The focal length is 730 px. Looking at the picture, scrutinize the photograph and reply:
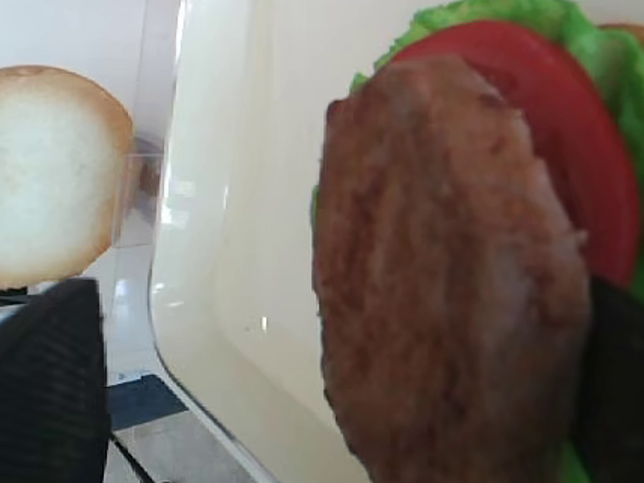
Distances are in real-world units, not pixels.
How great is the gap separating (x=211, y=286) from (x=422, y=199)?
0.199m

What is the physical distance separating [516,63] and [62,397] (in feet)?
0.336

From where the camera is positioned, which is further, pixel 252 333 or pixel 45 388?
pixel 252 333

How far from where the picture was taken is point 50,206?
31.1 centimetres

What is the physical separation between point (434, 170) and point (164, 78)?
18.6 centimetres

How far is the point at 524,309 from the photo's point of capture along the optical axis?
4.13 inches

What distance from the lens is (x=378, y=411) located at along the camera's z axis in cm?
13.0

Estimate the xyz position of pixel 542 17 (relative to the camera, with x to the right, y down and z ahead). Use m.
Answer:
(0.046, -0.046, 0.148)

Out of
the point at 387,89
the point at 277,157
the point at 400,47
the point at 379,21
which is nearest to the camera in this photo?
the point at 387,89

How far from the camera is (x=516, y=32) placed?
145mm

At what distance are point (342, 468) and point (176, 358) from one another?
0.298ft

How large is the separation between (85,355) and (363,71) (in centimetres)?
13.7

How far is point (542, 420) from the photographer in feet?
0.354

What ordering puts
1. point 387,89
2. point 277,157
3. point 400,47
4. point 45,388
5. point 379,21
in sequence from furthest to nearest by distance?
point 277,157 → point 379,21 → point 400,47 → point 387,89 → point 45,388

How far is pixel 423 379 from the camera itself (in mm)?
119

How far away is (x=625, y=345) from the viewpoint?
0.327 ft

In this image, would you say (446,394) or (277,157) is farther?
(277,157)

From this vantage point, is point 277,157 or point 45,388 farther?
point 277,157

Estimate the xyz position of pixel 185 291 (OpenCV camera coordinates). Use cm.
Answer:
(-5.6, 2.0, 30.4)

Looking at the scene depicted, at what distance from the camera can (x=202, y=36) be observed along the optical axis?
0.265 metres

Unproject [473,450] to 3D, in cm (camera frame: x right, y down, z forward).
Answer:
(2.2, 3.0, 11.0)

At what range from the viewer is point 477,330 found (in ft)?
0.355

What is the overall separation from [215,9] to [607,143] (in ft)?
0.563
